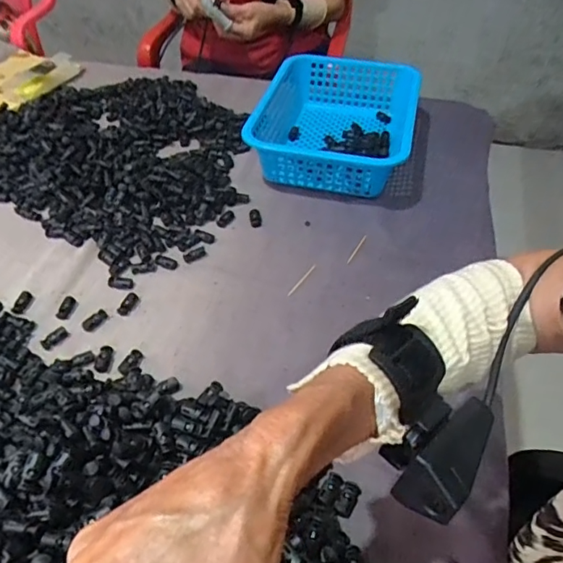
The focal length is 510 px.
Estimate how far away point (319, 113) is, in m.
0.71
